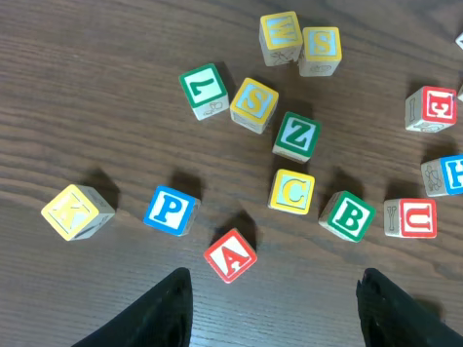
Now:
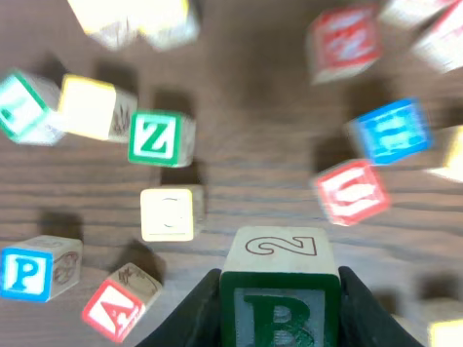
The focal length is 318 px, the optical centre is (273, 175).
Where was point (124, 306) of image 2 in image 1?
[240, 255]
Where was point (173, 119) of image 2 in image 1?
[314, 125]
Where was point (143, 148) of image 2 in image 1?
[288, 139]
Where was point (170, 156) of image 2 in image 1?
[306, 149]
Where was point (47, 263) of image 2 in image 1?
[189, 206]
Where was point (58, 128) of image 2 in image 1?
[215, 110]
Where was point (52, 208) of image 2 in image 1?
[185, 169]
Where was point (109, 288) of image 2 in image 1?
[232, 237]
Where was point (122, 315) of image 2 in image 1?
[236, 262]
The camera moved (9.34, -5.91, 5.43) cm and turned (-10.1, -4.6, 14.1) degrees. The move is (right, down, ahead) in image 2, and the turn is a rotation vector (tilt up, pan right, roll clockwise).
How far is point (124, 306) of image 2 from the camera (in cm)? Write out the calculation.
Match in image 1: (240, 255)
Lens distortion: small
Corrected for the turn = (240, 255) rotated by (10.1, 4.6, -14.1) degrees = (279, 200)
Parallax in x = 279 − 124 = 155 px
Pixels from centre = 279 − 273 = 6 px
Depth = (focal length × move right − pixels from centre × move ahead) / parallax = (318 × 9.34 − 6 × 5.43) / 155 = (2970.12 − 32.58) / 155 = 2937.54 / 155 = 19.0 cm
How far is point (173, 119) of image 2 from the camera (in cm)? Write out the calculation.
Match in image 1: (314, 125)
Lens distortion: small
Corrected for the turn = (314, 125) rotated by (10.1, 4.6, -14.1) degrees = (321, 52)
Parallax in x = 321 − 173 = 148 px
Pixels from centre = 321 − 273 = 48 px
Depth = (focal length × move right − pixels from centre × move ahead) / parallax = (318 × 9.34 − 48 × 5.43) / 148 = (2970.12 − 260.64) / 148 = 2709.48 / 148 = 18.3 cm
